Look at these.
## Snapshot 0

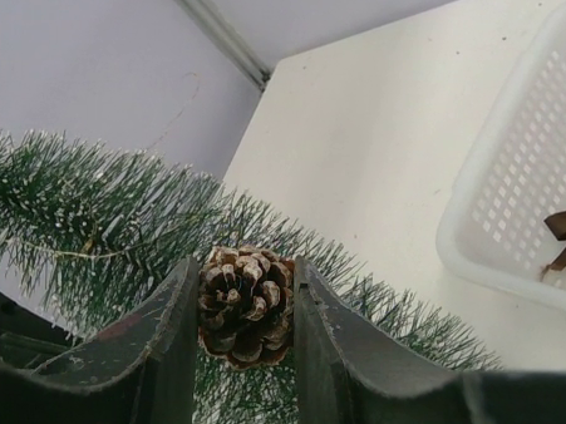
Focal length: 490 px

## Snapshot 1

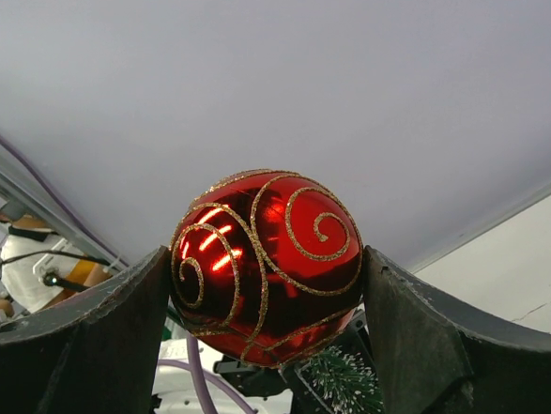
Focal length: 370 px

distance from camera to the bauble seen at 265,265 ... 114 millimetres
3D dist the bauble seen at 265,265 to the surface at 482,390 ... 66 millimetres
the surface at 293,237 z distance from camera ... 119 millimetres
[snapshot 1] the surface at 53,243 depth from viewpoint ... 718 millimetres
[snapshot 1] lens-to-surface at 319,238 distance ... 122 millimetres
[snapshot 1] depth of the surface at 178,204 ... 680 millimetres
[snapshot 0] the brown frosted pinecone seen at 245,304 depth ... 135 millimetres
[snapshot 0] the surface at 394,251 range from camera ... 501 millimetres
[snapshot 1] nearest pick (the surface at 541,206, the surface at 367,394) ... the surface at 367,394
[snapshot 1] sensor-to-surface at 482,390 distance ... 62 millimetres
